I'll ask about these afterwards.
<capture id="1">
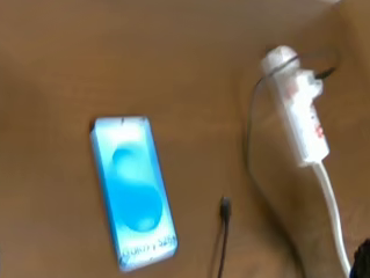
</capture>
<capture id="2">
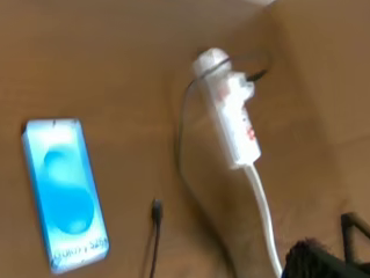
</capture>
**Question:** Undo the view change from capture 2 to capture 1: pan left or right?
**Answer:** right

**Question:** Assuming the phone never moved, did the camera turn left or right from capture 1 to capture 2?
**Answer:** right

